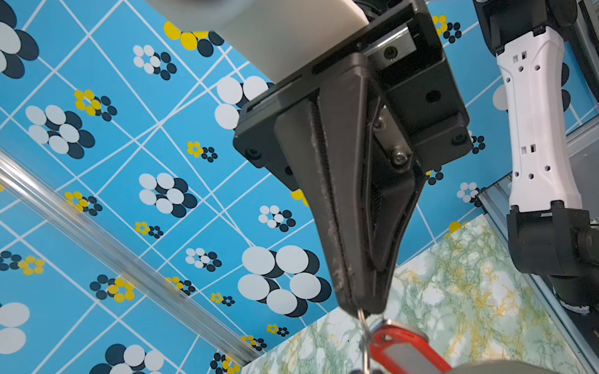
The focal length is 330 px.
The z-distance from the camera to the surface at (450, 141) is 145 millimetres.
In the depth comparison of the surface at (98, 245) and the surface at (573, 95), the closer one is the surface at (573, 95).
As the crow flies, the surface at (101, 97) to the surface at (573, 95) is 881 millimetres.
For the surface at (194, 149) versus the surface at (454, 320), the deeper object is the surface at (194, 149).
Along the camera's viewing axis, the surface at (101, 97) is 679 millimetres out.
